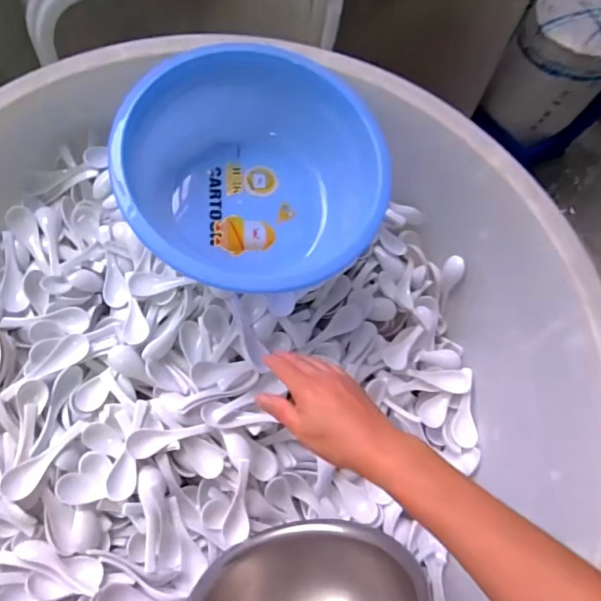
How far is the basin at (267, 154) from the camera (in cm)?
58.7
